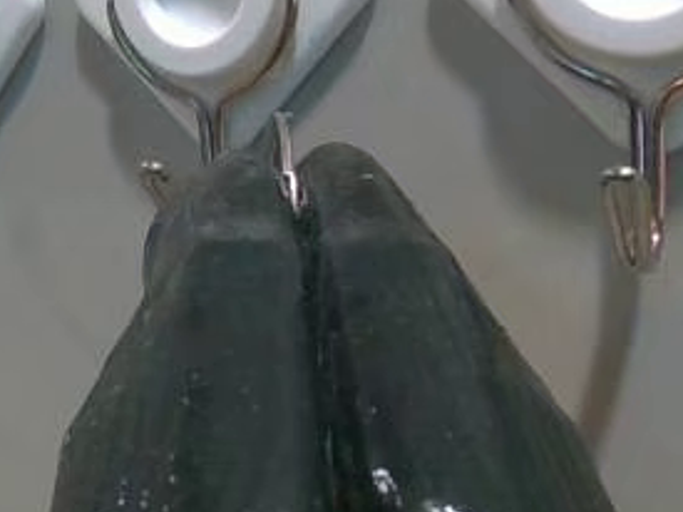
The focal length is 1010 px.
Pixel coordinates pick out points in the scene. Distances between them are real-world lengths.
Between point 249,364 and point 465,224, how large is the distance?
78 mm

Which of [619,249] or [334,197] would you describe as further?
[619,249]

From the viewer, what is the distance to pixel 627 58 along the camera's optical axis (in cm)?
11.5

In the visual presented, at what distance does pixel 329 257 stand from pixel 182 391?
1.8 cm

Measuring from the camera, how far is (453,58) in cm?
13.2

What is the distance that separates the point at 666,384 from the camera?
0.131 metres

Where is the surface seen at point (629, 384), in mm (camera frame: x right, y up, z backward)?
(35, -15, -133)

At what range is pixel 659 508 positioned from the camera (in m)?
0.136

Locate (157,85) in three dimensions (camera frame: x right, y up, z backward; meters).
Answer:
(-0.027, 0.025, -0.142)

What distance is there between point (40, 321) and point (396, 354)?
0.412 feet

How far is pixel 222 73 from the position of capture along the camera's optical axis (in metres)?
0.135

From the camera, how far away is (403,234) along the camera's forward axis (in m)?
0.079

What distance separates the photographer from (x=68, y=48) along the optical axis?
0.524ft

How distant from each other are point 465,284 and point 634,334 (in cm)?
6.1

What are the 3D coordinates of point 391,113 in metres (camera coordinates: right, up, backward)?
(0.007, 0.020, -0.138)

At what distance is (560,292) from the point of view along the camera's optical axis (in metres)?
0.134

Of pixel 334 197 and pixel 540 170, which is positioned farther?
pixel 540 170

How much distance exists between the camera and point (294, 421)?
0.062 meters
